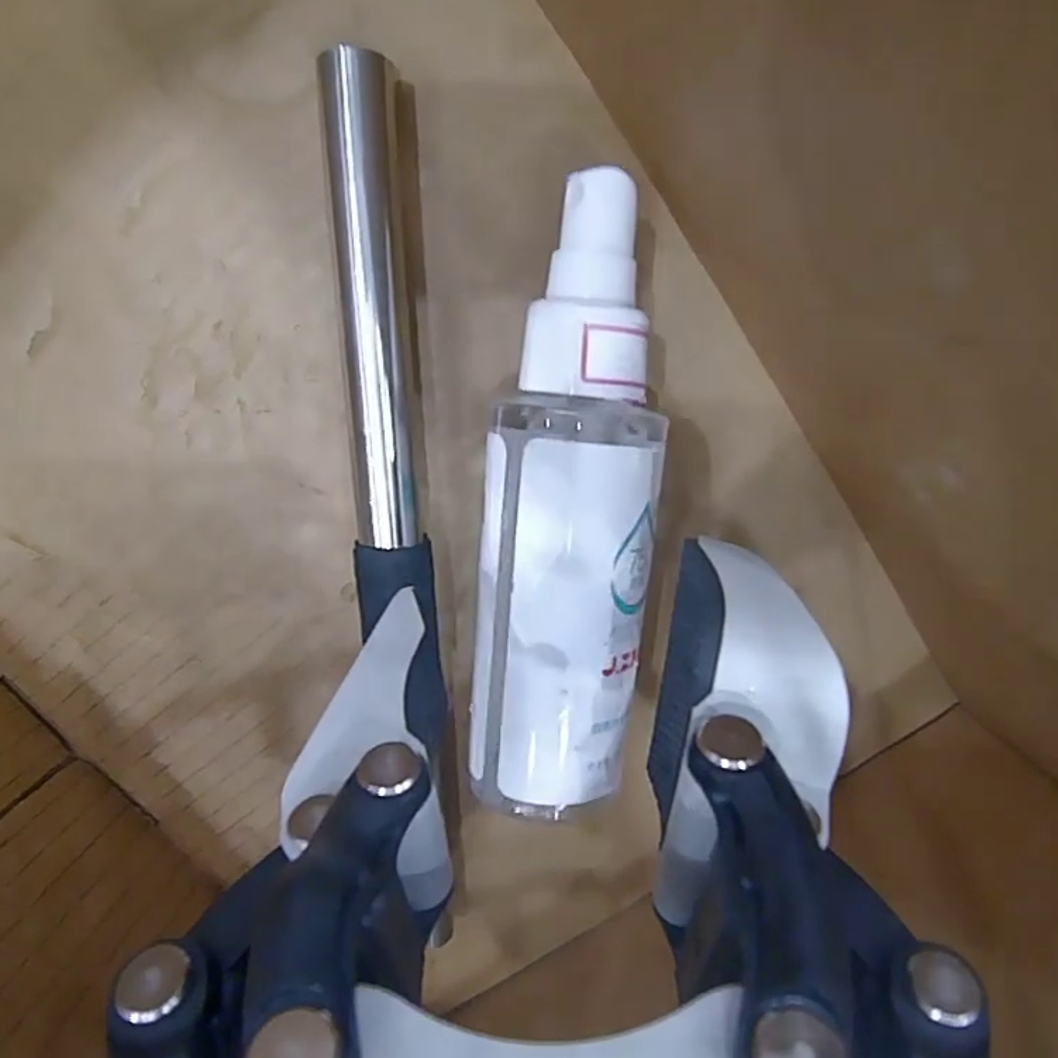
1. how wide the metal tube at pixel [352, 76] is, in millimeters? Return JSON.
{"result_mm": 16}
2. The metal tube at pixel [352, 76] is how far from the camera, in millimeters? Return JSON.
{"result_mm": 141}
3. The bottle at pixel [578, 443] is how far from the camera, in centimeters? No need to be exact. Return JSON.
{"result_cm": 14}
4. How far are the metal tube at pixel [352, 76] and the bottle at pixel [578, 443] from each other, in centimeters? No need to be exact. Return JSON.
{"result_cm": 10}
